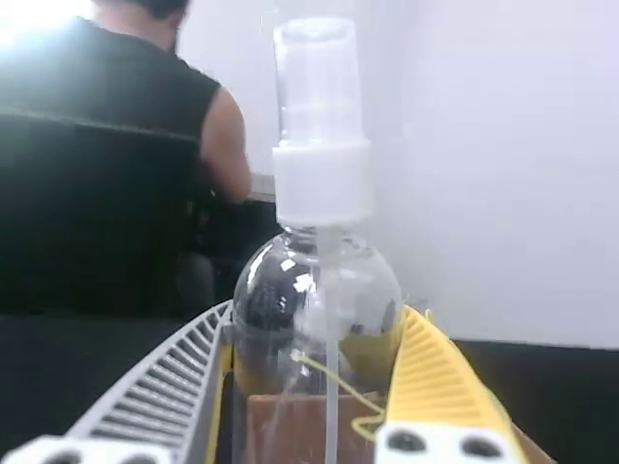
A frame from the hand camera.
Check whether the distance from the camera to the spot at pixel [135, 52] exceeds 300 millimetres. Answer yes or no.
Yes
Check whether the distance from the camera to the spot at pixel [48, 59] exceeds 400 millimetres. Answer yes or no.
Yes
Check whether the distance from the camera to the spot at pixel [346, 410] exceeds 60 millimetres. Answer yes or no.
Yes
